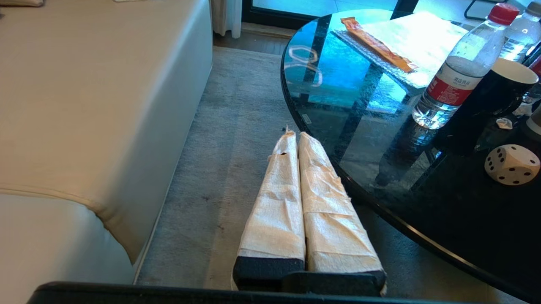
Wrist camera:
the depth at the grey rug at [237, 126]? Report lengths in millimetres.
Answer:
1098 mm
Give the 3D distance separating the grey rug at [237, 126] and the cream sofa at [97, 93]. Report lengths in millimetres.
Answer:
639 mm
Of the cream sofa at [97, 93] and the point at [221, 51], which one is farther from the camera?
Answer:
The point at [221, 51]
Checking: how far is the point at [455, 259] from the point at [184, 85]? Report lengths in millimetres.
Answer:
646 mm
